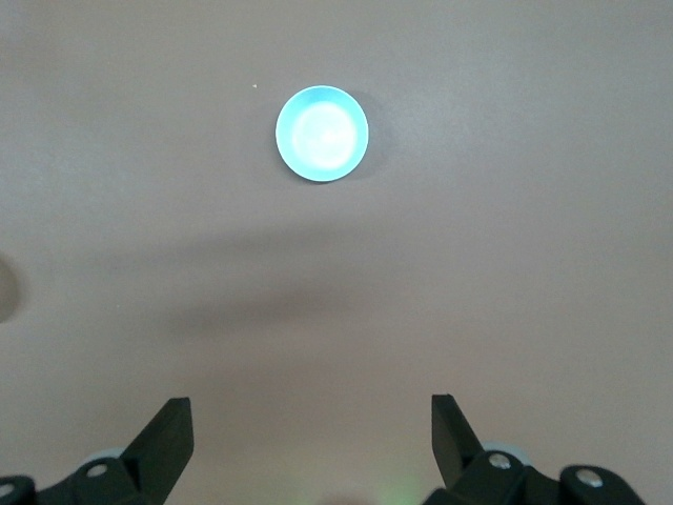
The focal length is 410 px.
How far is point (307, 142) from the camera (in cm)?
56.8
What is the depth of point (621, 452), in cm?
65.7
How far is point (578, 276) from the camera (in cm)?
60.0
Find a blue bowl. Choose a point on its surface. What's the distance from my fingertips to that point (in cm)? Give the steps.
Where the fingertips would meet: at (312, 402), depth ≈ 16.4 cm
Blue bowl: at (322, 134), depth ≈ 56.5 cm
Forward = object depth - fingertip depth = 56.5 - 16.4 = 40.1 cm
Right of the fingertips ≈ -1.3 cm
Down from the fingertips ≈ -22.6 cm
Distance = √(forward² + right² + down²) = √(40.1² + (-1.3)² + (-22.6)²) = 46.0 cm
